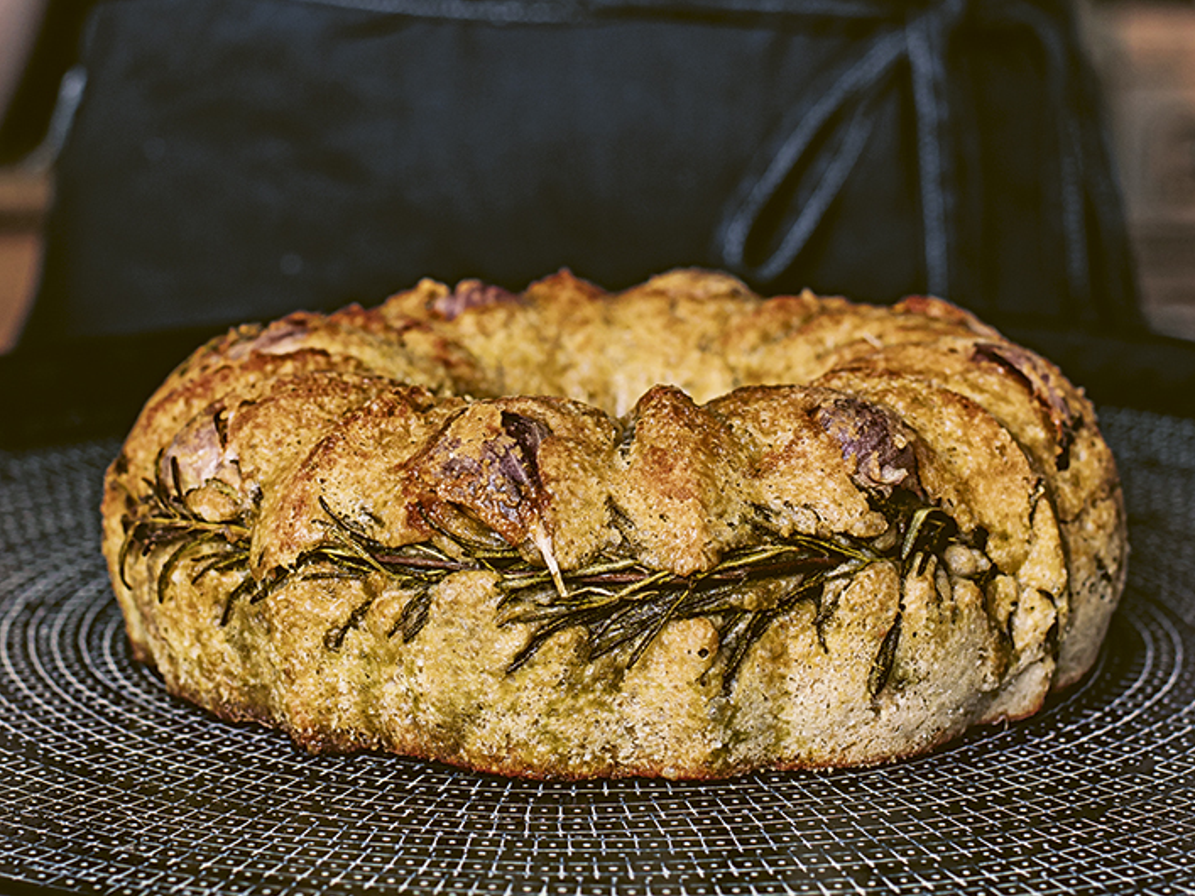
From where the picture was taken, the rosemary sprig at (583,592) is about 651 mm away.
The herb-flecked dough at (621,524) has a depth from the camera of 656 mm.
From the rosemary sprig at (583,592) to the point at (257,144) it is 368 mm.
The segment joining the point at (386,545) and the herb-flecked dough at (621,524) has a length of 57 mm.
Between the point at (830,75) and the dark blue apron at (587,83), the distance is 85 mm.
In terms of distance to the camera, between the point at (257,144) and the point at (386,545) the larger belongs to the point at (257,144).
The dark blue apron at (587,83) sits 967 mm from the camera.
